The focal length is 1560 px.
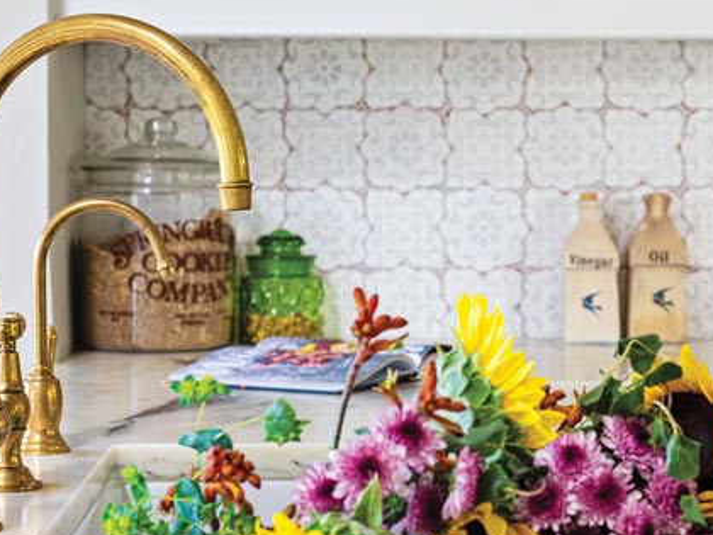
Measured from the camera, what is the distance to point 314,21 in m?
2.47

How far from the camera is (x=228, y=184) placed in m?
1.22

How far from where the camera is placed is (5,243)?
2.51m

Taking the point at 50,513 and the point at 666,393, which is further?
the point at 50,513

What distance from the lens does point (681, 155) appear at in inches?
110

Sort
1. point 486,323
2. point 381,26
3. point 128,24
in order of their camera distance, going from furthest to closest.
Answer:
1. point 381,26
2. point 128,24
3. point 486,323

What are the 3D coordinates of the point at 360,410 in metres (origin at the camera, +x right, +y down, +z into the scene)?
(0.01, 0.19, 2.03)

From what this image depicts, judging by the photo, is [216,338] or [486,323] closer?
[486,323]

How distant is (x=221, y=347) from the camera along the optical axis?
2.70 metres

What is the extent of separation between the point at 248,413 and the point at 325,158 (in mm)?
912

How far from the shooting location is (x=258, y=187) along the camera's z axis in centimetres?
283

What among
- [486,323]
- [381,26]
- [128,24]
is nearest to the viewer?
[486,323]

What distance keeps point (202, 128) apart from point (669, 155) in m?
0.84

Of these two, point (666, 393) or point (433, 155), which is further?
point (433, 155)

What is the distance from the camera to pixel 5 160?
2508 millimetres

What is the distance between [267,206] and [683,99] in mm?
774

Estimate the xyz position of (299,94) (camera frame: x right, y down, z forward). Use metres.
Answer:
(-0.10, -0.31, 2.82)

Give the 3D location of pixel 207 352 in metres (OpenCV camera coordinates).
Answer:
(-0.25, 0.14, 2.65)

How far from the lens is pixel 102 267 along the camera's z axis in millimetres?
2621

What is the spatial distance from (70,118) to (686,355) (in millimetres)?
1856

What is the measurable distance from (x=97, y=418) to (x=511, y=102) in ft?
3.71

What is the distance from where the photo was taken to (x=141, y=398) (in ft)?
7.05

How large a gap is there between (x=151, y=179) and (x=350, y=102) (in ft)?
1.31
